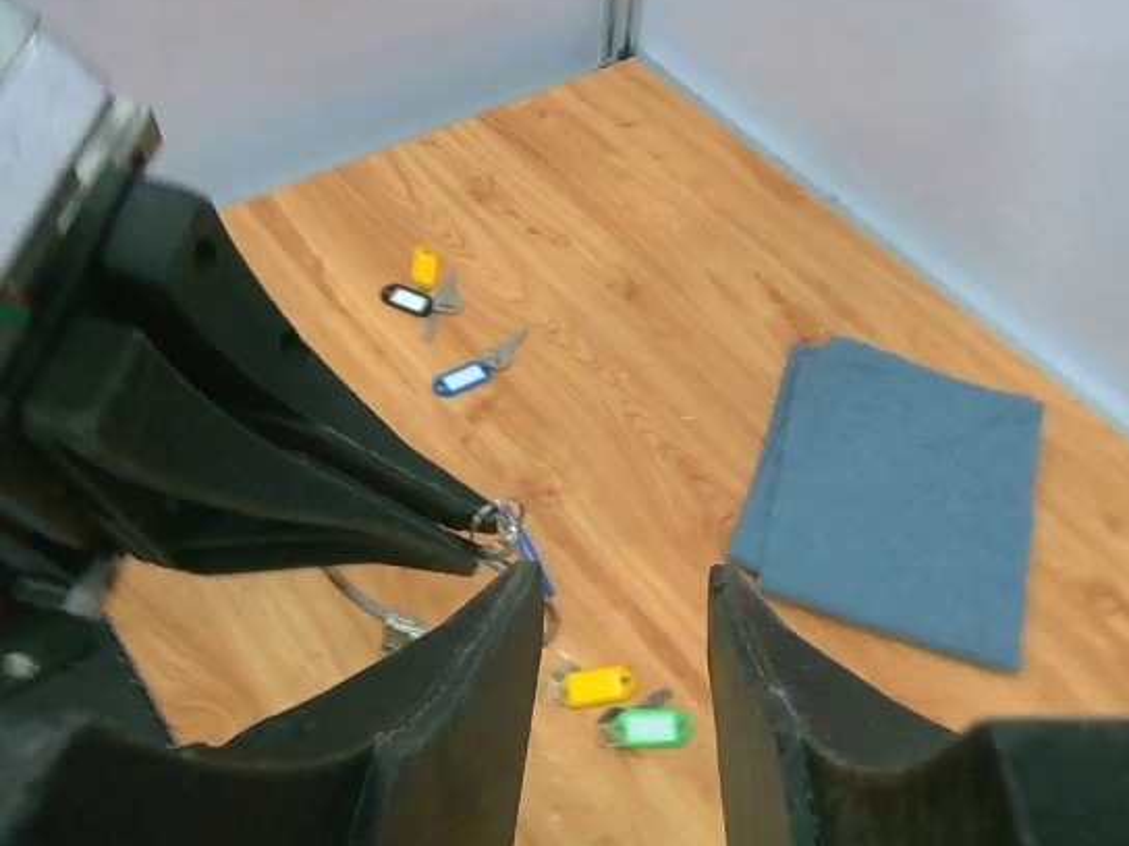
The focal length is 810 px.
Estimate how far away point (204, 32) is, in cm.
66.8
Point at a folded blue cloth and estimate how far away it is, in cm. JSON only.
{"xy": [893, 494], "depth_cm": 61.0}
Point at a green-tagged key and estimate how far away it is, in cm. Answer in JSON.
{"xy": [650, 726], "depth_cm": 50.2}
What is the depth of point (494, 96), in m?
0.901
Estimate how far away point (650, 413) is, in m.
0.647
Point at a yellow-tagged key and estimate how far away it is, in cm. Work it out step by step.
Location: (598, 685)
Edges: (561, 691), (635, 682)
Size in the image = sqrt((635 - 561)^2 + (691 - 682)^2) = 75 px
Actual size: about 4.8 cm
Depth = focal length * actual size / size in the image = 810 * 4.8 / 75 = 51.8 cm
